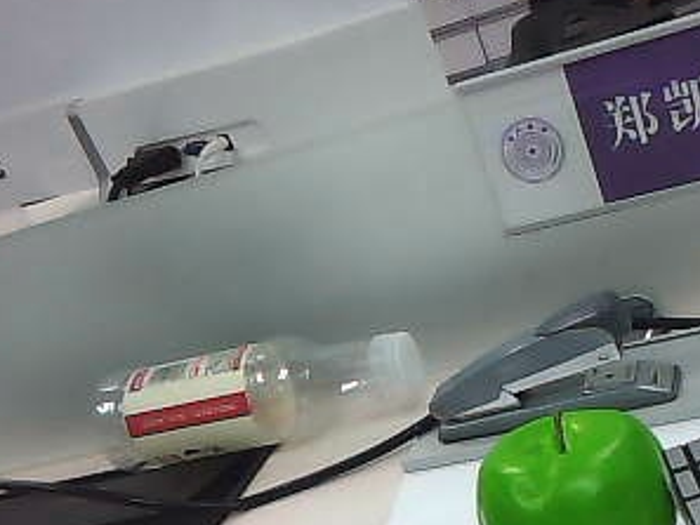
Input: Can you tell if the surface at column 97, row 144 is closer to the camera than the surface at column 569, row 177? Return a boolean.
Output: false
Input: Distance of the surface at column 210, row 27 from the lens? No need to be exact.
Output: 80 centimeters
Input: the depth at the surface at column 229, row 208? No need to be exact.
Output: 67 centimeters
